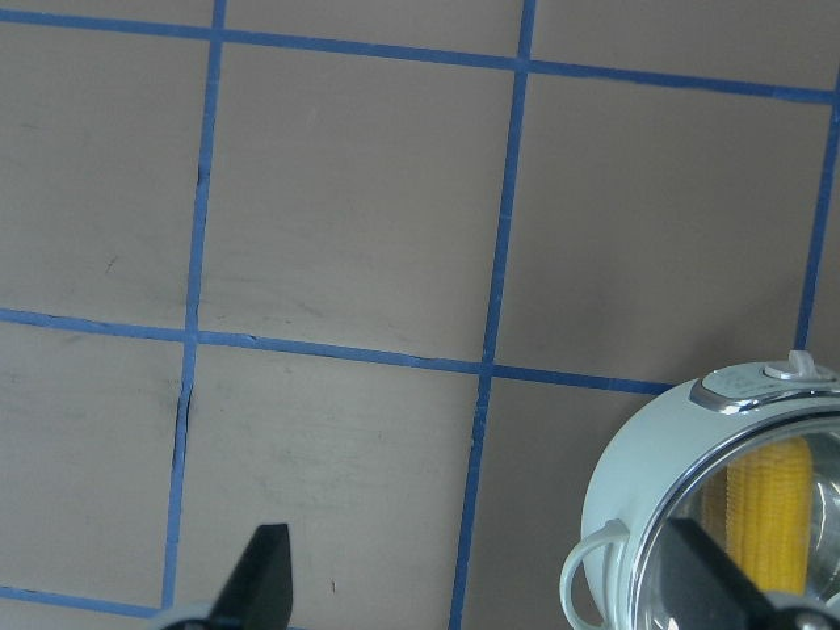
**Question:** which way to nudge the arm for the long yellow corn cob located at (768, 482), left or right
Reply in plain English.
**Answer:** With the gripper as reference, the long yellow corn cob located at (768, 482) sits to the right.

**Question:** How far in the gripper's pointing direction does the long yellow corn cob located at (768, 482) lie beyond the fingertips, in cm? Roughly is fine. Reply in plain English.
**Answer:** The along-axis distance from the fingertips to the long yellow corn cob located at (768, 482) works out to 22 centimeters.

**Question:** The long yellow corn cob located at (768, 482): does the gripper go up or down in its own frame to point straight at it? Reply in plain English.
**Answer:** In the end effector's frame, pointing straight at the long yellow corn cob located at (768, 482) requires the gripper to move down.

